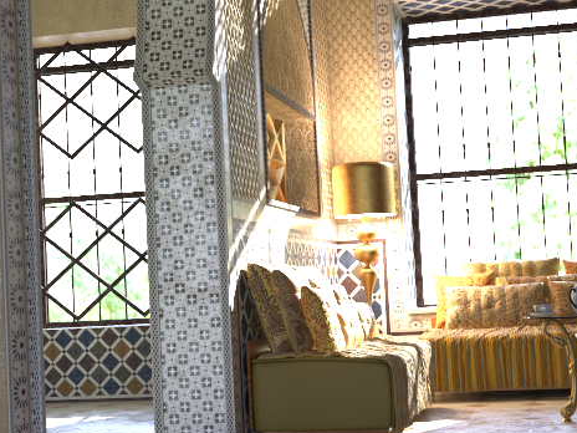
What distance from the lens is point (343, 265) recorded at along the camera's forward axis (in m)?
14.0

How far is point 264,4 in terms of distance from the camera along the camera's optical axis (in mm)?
11077

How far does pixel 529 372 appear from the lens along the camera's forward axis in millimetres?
12105

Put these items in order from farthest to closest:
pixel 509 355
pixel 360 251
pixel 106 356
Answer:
pixel 106 356 > pixel 360 251 > pixel 509 355

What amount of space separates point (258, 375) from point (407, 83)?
21.6 feet

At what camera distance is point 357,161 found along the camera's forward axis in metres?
14.1

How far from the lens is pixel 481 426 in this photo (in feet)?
33.1

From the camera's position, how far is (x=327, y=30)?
46.8 ft

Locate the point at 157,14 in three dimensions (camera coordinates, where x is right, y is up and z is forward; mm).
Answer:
(-1111, 1715, 9422)

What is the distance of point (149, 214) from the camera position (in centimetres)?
934

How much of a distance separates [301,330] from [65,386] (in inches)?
245

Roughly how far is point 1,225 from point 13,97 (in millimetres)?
687

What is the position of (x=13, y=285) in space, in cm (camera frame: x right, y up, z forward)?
(-139, -35, 561)

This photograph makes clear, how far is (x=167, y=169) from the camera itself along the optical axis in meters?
9.35

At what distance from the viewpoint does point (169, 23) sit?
9376 millimetres

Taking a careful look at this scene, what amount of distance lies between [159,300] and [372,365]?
187 cm

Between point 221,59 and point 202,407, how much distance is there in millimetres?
2958

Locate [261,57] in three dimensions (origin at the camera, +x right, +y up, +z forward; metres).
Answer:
(-0.26, 1.54, 10.77)

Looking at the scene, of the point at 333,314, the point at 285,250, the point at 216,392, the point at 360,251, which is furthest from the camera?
the point at 360,251

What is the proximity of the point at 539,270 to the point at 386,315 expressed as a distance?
2.00m

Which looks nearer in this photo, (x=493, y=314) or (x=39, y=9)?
(x=493, y=314)

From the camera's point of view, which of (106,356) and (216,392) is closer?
(216,392)

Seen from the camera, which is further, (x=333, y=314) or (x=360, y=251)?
(x=360, y=251)
